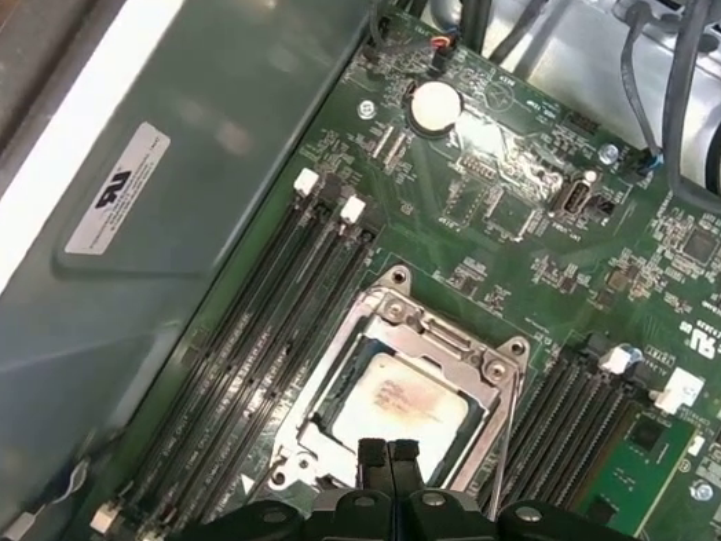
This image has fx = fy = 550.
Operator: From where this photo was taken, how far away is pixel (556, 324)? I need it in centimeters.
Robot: 22.2
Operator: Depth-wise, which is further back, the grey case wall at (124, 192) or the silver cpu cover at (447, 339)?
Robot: silver cpu cover
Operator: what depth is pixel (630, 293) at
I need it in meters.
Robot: 0.223
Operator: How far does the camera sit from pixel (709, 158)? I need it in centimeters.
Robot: 22.9
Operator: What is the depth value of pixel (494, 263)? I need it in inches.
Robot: 8.7
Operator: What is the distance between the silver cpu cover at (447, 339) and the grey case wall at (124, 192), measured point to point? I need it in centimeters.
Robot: 13.9
